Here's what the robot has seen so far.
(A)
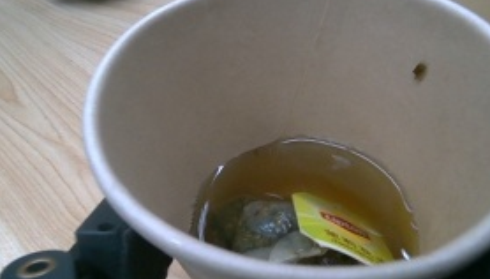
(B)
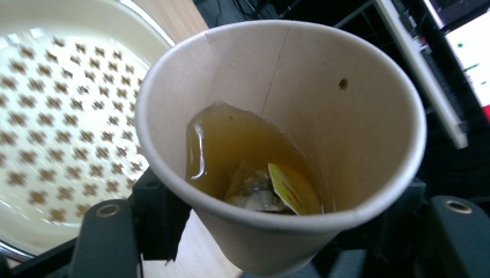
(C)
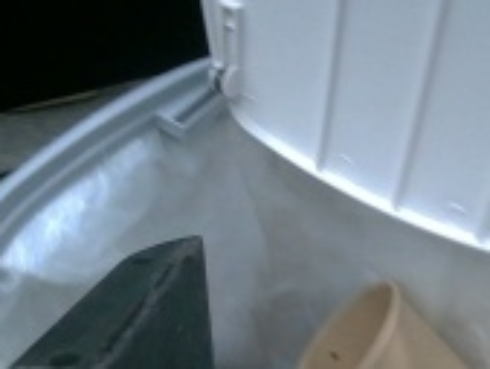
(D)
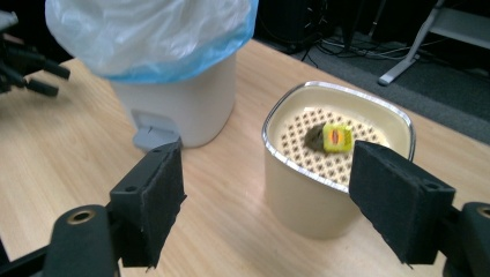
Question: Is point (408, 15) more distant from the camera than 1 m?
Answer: yep

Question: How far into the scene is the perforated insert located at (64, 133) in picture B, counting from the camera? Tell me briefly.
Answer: 0.140 m, roughly.

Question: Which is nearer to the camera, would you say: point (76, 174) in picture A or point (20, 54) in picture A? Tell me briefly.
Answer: I'd say point (76, 174) in picture A.

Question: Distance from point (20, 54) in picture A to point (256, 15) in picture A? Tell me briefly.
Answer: They're about 0.215 m apart.

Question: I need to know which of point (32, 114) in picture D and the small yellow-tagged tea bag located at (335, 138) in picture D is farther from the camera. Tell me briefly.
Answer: Point (32, 114) in picture D, by depth.

